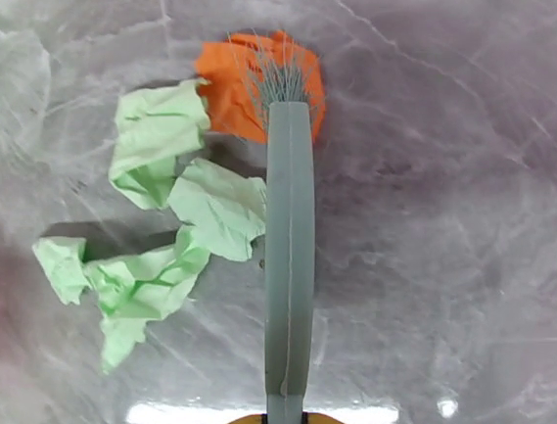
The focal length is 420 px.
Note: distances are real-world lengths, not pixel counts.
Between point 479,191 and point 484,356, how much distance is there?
89mm

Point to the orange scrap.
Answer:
[237,91]

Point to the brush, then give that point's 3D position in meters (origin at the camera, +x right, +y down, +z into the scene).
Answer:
(287, 249), at (0.002, 0.007, 0.077)

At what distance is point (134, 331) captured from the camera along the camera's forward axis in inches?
8.80

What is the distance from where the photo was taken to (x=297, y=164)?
0.081 meters

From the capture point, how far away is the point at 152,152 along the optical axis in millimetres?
195

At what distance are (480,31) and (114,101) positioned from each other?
22.0 centimetres

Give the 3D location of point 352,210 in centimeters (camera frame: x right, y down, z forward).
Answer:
(3.7, -0.1, 20.8)

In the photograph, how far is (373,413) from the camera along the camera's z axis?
203mm

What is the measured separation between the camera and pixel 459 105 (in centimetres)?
19.9

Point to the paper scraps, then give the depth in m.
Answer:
[143,283], 0.221 m

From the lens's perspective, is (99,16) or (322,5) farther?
(99,16)

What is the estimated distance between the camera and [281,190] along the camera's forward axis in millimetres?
80

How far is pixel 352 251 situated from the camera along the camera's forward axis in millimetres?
207

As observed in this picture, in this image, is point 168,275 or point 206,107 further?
point 168,275

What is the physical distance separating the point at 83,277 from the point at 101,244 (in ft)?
0.077

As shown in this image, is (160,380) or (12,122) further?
(12,122)

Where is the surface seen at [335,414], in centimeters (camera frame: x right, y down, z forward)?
(3.1, 11.1, 20.7)

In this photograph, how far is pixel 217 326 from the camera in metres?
0.219

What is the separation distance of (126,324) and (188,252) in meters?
0.061

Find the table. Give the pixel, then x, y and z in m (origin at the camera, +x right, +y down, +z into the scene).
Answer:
(486, 249), at (0.108, 0.019, 0.195)
